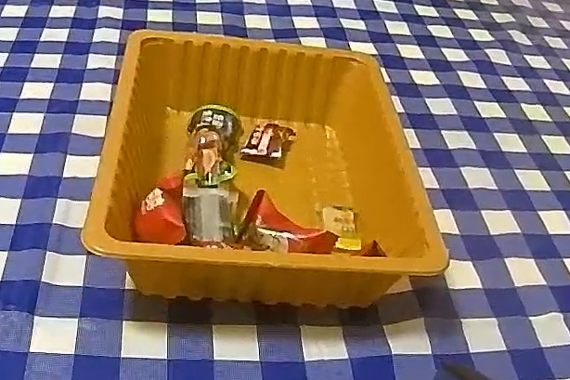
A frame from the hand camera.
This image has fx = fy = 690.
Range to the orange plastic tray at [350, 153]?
56.8 cm
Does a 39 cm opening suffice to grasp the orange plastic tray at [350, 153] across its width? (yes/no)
Yes
